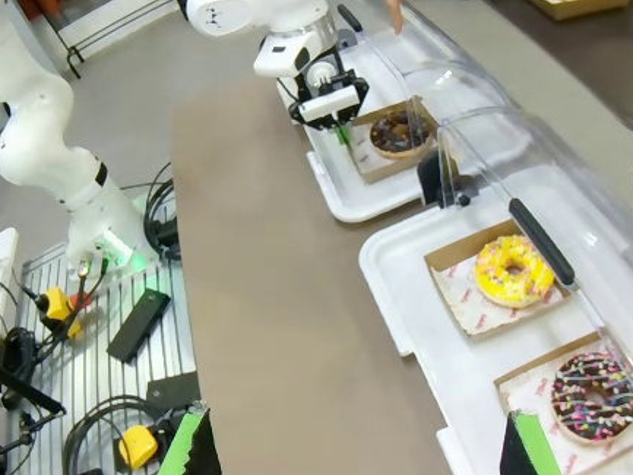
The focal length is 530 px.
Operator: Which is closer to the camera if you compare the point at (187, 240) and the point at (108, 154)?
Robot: The point at (187, 240)
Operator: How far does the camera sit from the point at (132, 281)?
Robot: Around 1026 millimeters
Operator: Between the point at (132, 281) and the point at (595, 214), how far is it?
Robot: Around 847 millimeters
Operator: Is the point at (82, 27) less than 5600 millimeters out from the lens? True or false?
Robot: True
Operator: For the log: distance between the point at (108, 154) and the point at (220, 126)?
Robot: Around 1983 millimeters
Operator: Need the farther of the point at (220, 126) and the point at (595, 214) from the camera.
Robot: The point at (220, 126)
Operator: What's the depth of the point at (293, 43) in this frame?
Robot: Around 669 millimeters
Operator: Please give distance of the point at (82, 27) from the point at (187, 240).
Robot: Around 3705 millimeters
